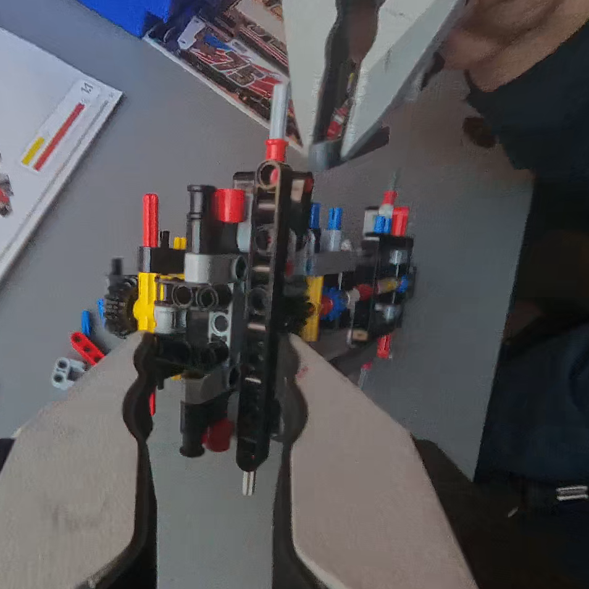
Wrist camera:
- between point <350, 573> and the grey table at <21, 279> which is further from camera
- the grey table at <21, 279>
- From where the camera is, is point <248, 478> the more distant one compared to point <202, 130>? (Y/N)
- N
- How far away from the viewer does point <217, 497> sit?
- 25.8 cm
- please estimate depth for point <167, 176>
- 34.4 cm
